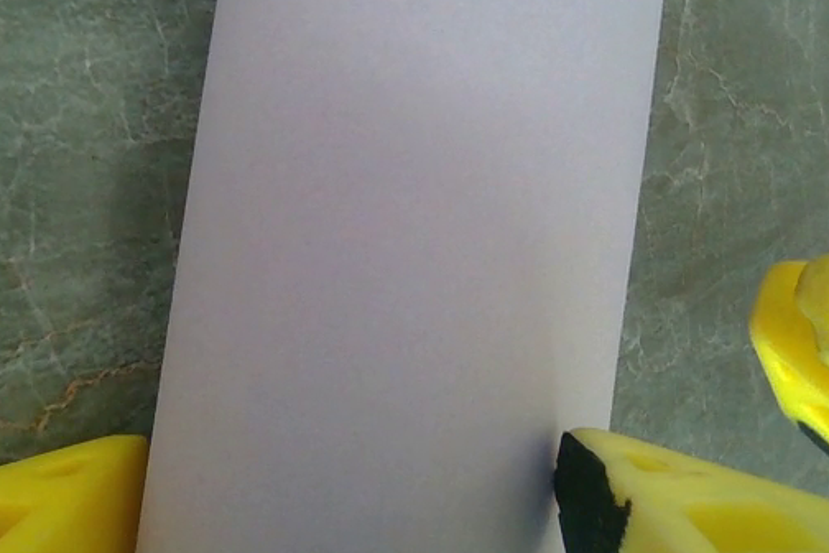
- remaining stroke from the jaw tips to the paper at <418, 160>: 1.5 cm
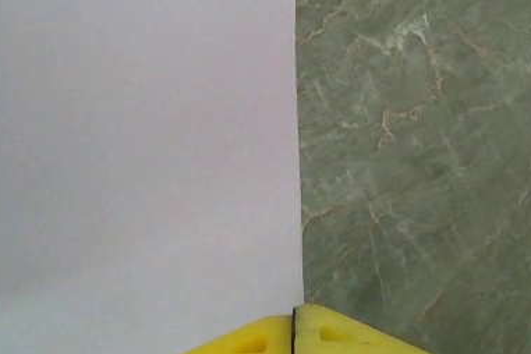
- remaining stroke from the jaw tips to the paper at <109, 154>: 5.1 cm
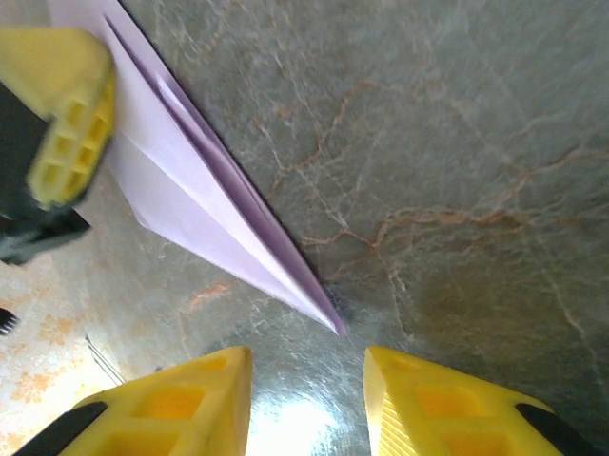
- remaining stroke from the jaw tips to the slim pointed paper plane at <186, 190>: 6.1 cm
